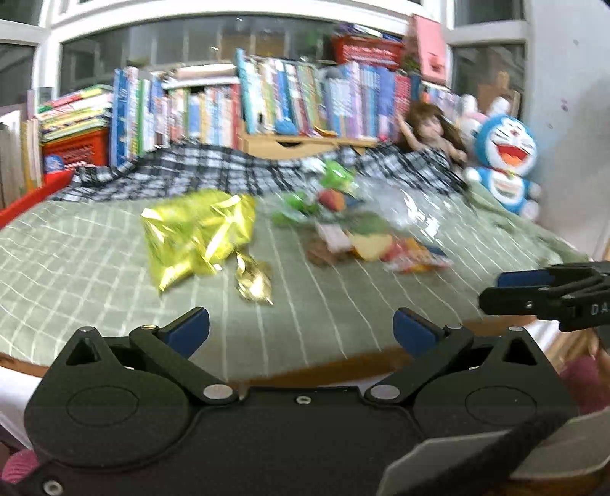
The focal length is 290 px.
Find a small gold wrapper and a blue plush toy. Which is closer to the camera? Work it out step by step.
Small gold wrapper: pixel (254, 282), depth ≈ 25.5 cm
Blue plush toy: pixel (503, 160), depth ≈ 51.4 cm
Depths: 25.5 < 51.4
Closer: small gold wrapper
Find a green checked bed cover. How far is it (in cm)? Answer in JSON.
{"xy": [76, 252], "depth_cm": 28.6}
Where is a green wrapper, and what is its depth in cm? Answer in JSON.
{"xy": [335, 177], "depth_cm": 42.0}
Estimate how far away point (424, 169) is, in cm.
69.0
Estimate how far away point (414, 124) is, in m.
0.673
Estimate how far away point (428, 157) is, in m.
0.683
